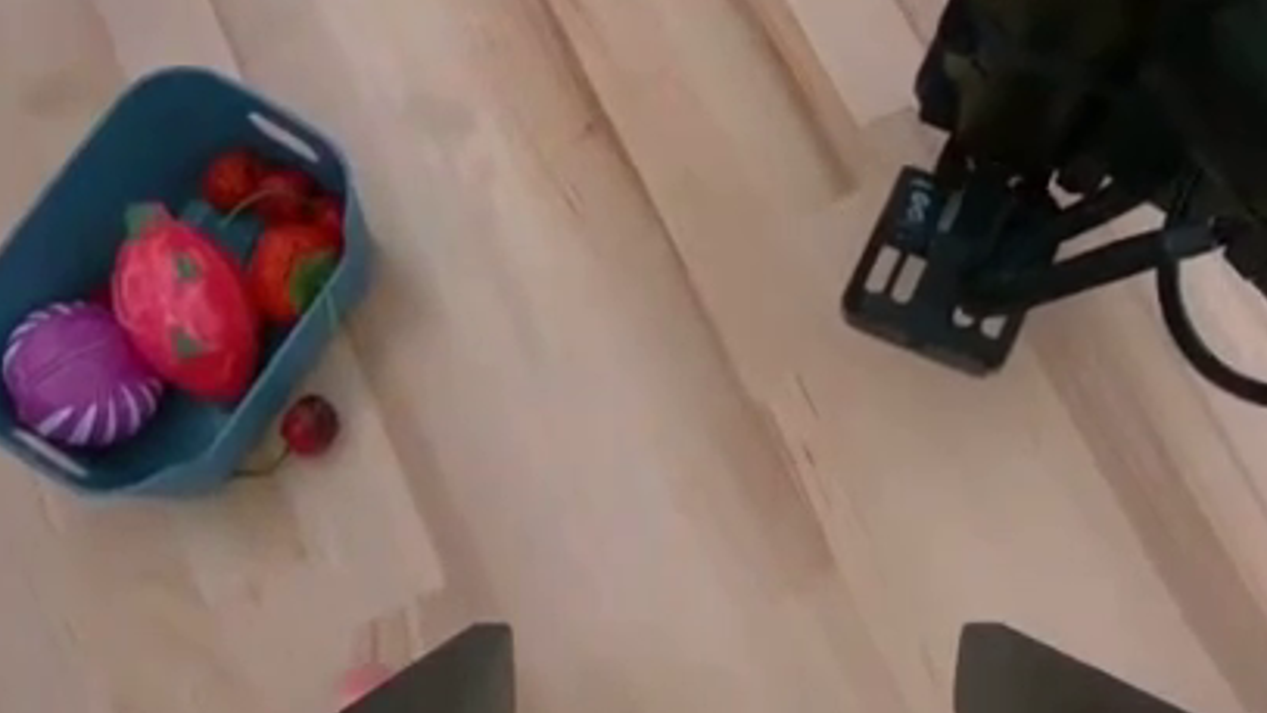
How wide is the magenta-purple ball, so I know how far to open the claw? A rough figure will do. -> ~5 centimetres
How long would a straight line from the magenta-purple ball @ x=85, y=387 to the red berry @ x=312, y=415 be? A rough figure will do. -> ~8 centimetres
